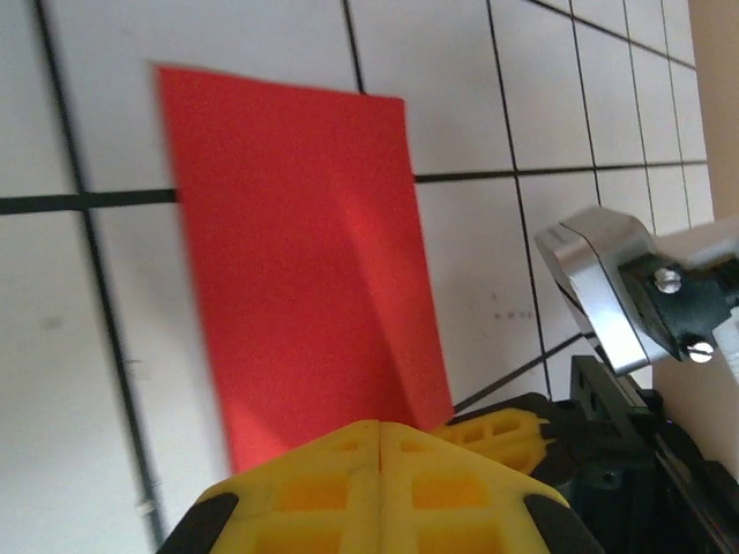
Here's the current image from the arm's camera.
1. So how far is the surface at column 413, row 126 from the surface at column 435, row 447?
approx. 0.146 m
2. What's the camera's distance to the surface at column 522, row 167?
approx. 0.245 m
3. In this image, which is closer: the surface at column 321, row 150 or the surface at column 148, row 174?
the surface at column 148, row 174
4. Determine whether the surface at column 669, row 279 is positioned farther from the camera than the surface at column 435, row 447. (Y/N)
Y
